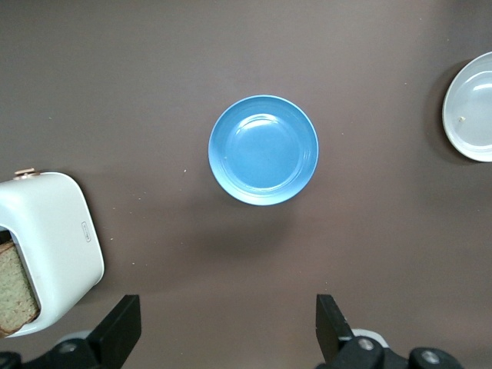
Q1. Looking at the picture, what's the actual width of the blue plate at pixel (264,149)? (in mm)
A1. It's about 198 mm across.

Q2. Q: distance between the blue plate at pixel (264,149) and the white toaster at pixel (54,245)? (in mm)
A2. 374 mm or so.

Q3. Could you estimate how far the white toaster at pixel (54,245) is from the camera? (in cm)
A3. It's about 44.6 cm away.

